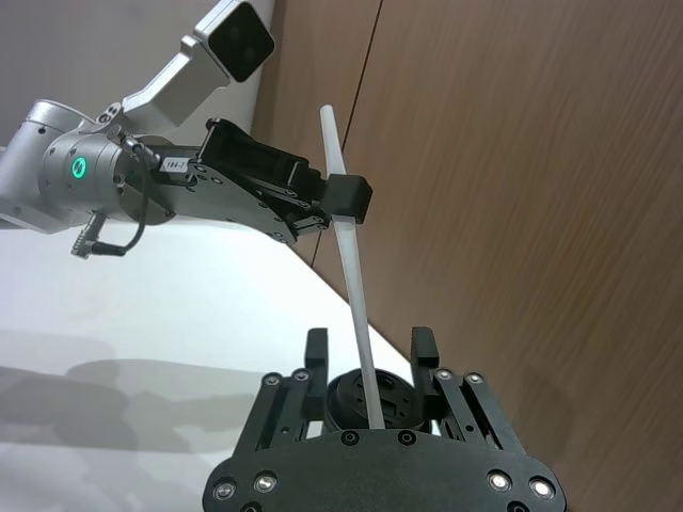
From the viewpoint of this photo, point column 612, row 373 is 38.5 cm away.
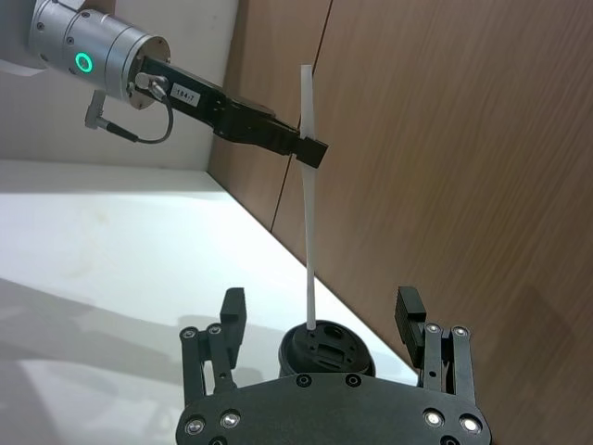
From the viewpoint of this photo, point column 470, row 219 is 43.8 cm away.
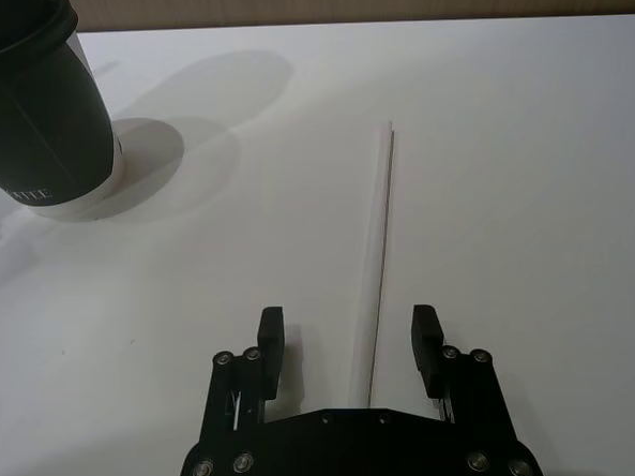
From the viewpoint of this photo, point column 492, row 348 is 17.3 cm away.
